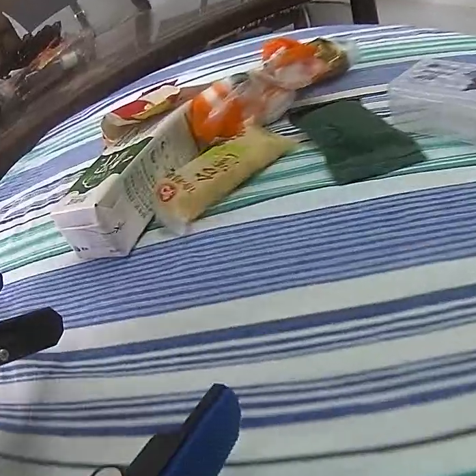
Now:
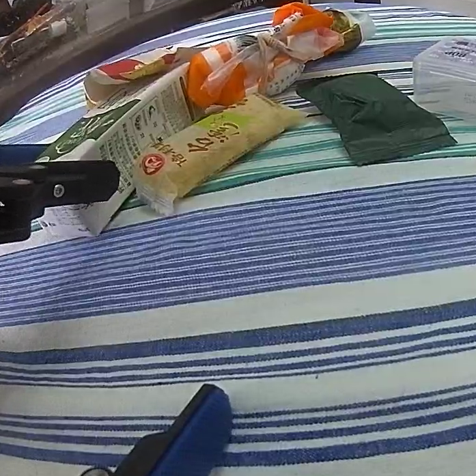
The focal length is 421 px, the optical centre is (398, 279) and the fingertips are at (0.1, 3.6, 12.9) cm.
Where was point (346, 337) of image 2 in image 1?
[326, 326]
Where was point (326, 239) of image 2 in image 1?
[312, 249]
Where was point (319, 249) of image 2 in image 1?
[307, 257]
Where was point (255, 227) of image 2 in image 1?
[254, 241]
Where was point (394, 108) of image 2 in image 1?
[370, 132]
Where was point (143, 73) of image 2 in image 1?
[152, 113]
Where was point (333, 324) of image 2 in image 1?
[316, 316]
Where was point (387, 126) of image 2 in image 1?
[365, 148]
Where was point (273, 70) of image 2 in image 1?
[266, 101]
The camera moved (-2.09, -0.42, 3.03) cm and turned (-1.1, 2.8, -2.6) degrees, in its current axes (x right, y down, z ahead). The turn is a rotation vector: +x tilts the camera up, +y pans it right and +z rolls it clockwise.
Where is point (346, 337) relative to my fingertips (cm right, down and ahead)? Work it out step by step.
Match in image 1: (326, 326)
Lens distortion: small
Without the rotation = (326, 326) rotated by (1.1, -2.8, 2.6) degrees = (303, 314)
Parallax in x = 303 - 346 = -43 px
Pixels from centre = 303 - 398 = -95 px
Depth = (focal length * move right - pixels from centre * move ahead) / parallax = (421 * (-2.09) - (-95) * 3.03) / (-43) = (-879.89 - (-287.85)) / (-43) = -592.04 / (-43) = 13.8 cm
Right of the camera = (x - centre x) * depth / focal length = (346 - 398) * 13.8 / 421 = -1.7 cm
Down from the camera = (y - centre y) * depth / focal length = (337 - 279) * 13.8 / 421 = 1.9 cm
Offset = (right, down, depth) - fingertips = (-1.7, 1.9, 13.8) - (0.1, 3.6, 12.9) = (-1.8, -1.7, 0.9) cm
Between the fingers? maybe
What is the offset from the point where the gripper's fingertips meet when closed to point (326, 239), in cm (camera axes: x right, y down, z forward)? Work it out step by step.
Match in image 1: (312, 249)
Lens distortion: small
Without the rotation = (312, 249) rotated by (1.1, -2.8, 2.6) degrees = (292, 236)
Parallax in x = 292 - 326 = -34 px
Pixels from centre = 292 - 398 = -106 px
Depth = (focal length * move right - pixels from centre * move ahead) / parallax = (421 * (-2.09) - (-106) * 3.03) / (-34) = (-879.89 - (-321.18)) / (-34) = -558.71 / (-34) = 16.4 cm
Right of the camera = (x - centre x) * depth / focal length = (326 - 398) * 16.4 / 421 = -2.8 cm
Down from the camera = (y - centre y) * depth / focal length = (239 - 279) * 16.4 / 421 = -1.6 cm
Offset = (right, down, depth) - fingertips = (-2.8, -1.6, 16.4) - (0.1, 3.6, 12.9) = (-2.9, -5.2, 3.5) cm
Between the fingers? no
